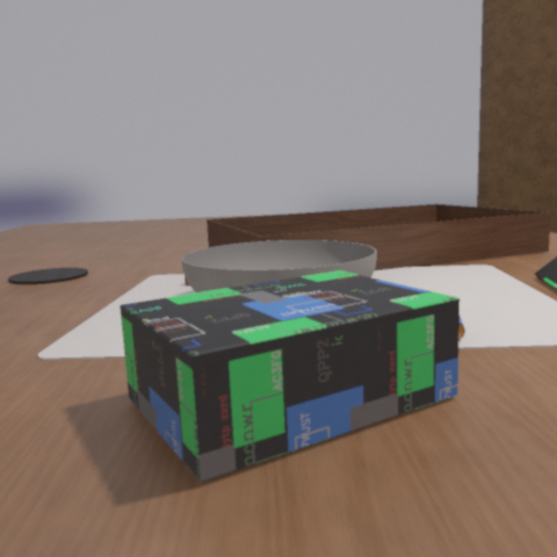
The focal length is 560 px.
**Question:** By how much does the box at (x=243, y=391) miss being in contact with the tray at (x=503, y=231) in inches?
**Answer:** Approximately 9.0 inches.

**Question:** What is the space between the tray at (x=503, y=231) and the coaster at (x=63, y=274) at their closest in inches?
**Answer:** Approximately 6.5 inches.

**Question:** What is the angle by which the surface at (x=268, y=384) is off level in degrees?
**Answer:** Approximately 90 degrees.

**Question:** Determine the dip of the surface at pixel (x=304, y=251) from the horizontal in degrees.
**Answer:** Approximately 79 degrees.

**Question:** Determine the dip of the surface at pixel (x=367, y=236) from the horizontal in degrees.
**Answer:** Approximately 90 degrees.

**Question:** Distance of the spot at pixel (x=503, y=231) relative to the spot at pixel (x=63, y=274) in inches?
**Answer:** Approximately 21.0 inches.

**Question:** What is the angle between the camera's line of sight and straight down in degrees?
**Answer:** Approximately 79 degrees.

